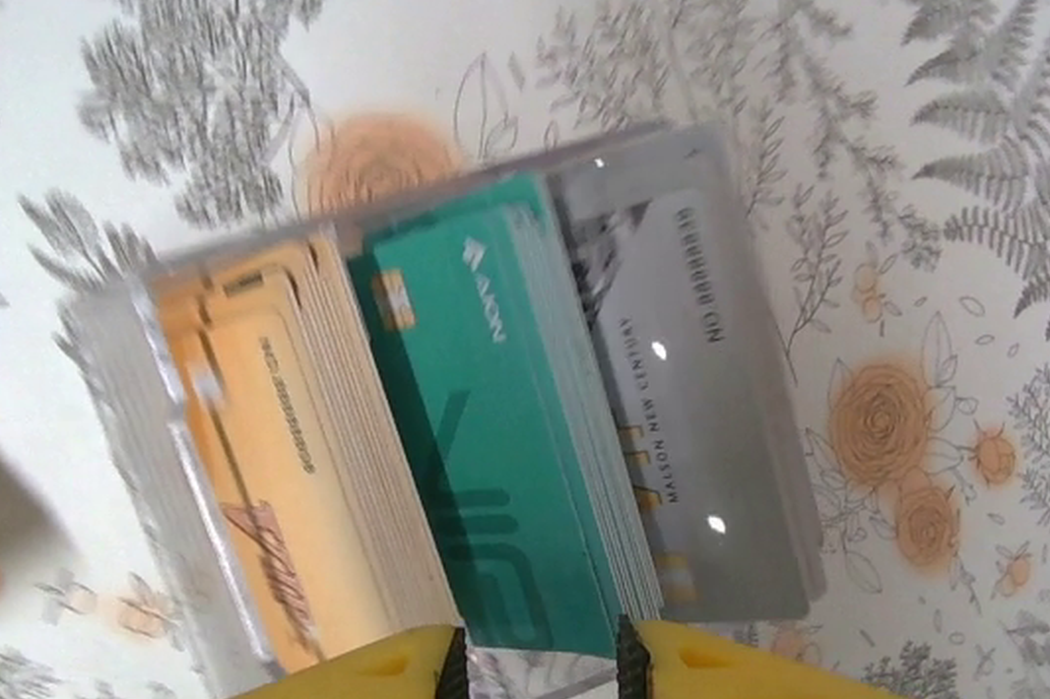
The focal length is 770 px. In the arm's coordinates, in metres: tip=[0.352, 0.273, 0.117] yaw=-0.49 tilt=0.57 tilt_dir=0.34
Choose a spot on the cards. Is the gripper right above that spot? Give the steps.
Cards: at (491, 428)
Spot straight below the gripper: (430, 558)
Error right in the picture ≈ 0.011 m
Error up in the picture ≈ 0.023 m
Picture right, in the arm's axes = (cos(yaw), sin(yaw)) = (cos(-0.49), sin(-0.49)) = (0.882, -0.471)
Picture up, in the arm's axes = (-sin(yaw), cos(yaw)) = (0.471, 0.882)
Move = error right · picture right + error up · picture up = 0.011 · (0.882, -0.471) + 0.023 · (0.471, 0.882) = (0.021, 0.015) m
Target = tip + move = (0.352, 0.273) + (0.021, 0.015) = (0.373, 0.288) m
Distance to move = √(0.021² + 0.015²) = 0.026 m
Lined up (within 0.02 m)? 0.026 ≥ 0.02, so no
